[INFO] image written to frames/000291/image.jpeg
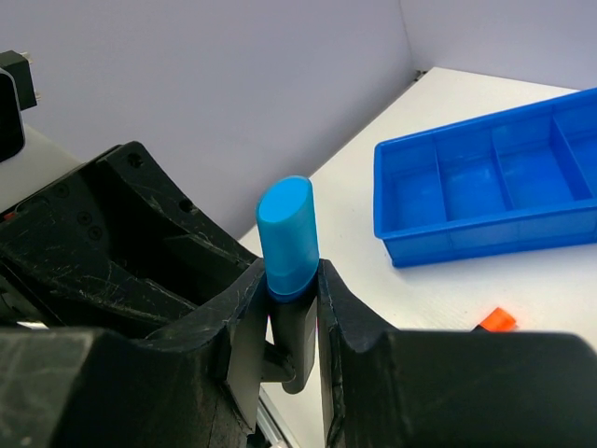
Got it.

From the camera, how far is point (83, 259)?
Estimated at 13.9 cm.

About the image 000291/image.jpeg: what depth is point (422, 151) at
Depth: 59.6 cm.

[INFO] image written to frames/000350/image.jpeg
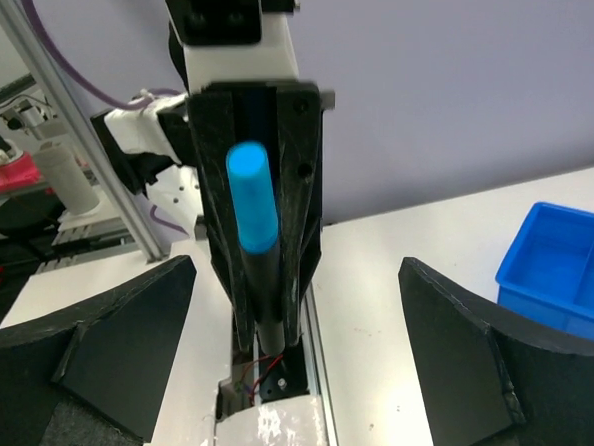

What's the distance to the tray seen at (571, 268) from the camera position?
That's 59.6 cm.

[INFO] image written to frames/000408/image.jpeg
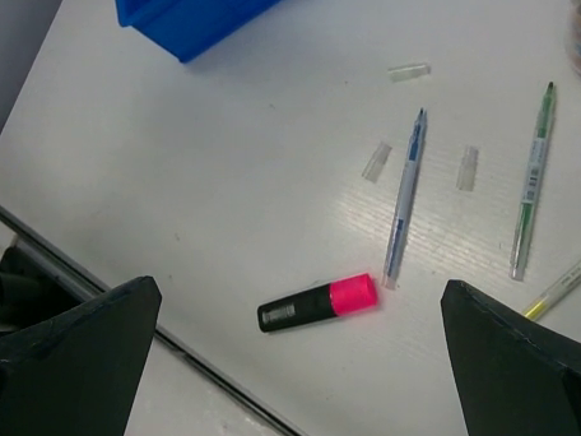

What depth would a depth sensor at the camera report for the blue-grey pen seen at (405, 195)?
I'd say 38.8 cm.

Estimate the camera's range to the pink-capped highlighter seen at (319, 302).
The depth is 39.1 cm.

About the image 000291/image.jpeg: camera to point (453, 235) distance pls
That's 46.7 cm.

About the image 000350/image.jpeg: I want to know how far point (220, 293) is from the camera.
Maybe 71.8 cm.

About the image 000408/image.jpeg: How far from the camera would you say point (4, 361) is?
Around 8.5 cm.

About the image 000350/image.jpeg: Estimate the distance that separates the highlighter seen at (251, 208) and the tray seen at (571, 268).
About 64.1 cm.

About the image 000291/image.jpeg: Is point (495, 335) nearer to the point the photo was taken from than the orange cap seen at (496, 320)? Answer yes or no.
yes

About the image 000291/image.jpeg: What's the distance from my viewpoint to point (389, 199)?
About 57.0 cm.

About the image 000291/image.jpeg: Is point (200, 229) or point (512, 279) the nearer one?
Point (200, 229) sits closer.

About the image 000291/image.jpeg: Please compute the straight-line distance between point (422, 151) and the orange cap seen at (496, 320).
roughly 28.9 cm

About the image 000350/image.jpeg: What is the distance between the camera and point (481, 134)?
Maybe 76.4 cm.

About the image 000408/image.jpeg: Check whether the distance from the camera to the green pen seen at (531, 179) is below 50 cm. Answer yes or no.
yes

